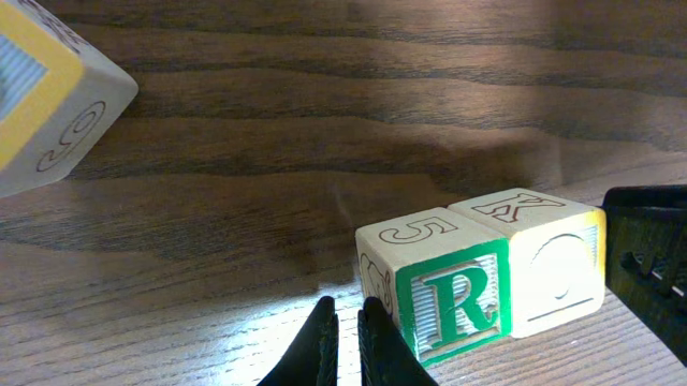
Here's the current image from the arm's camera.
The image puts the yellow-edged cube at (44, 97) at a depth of 5.3 cm.
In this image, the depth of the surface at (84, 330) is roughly 8.9 cm.
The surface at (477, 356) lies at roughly 12.6 cm from the camera.
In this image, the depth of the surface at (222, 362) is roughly 10.1 cm.
